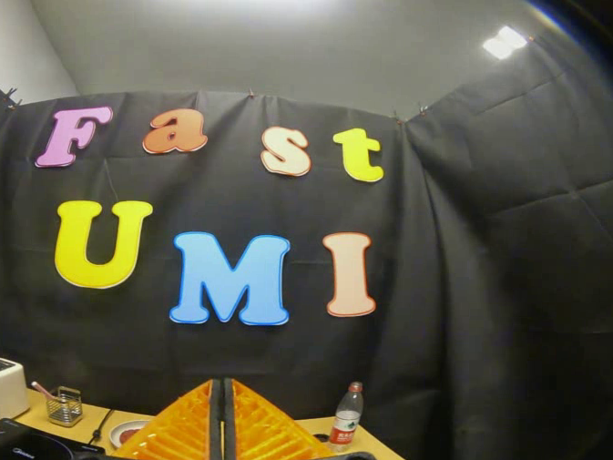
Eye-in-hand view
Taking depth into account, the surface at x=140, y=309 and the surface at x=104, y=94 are 114.5 cm apart.
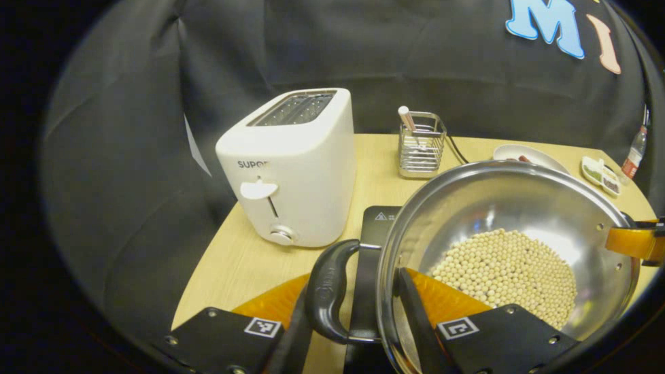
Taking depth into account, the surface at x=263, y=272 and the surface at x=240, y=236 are 8.2 cm apart.
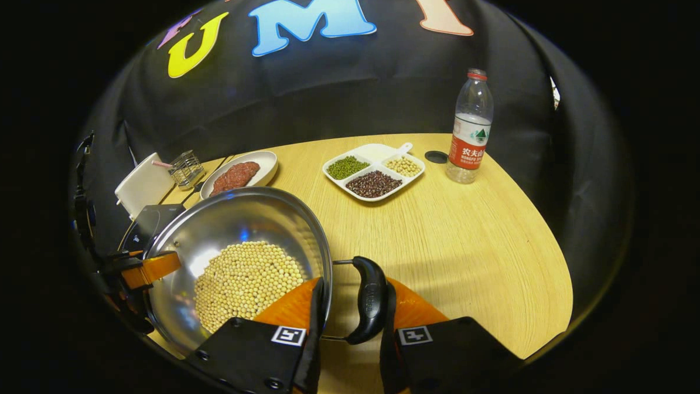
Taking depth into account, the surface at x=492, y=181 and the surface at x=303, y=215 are 34.1 cm apart.
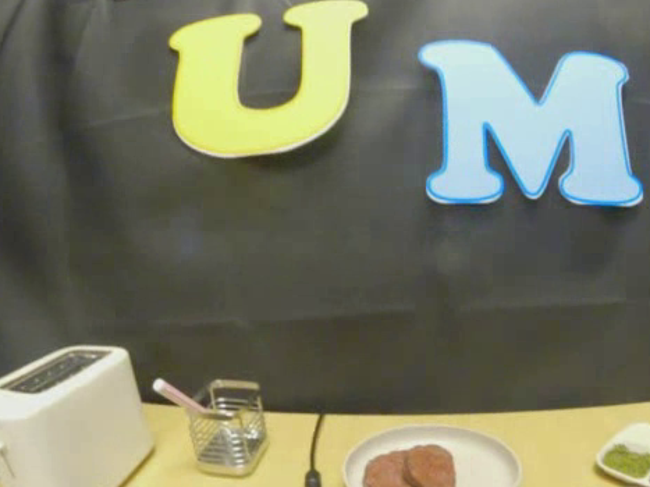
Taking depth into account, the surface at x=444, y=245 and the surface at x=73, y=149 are 72.8 cm apart.
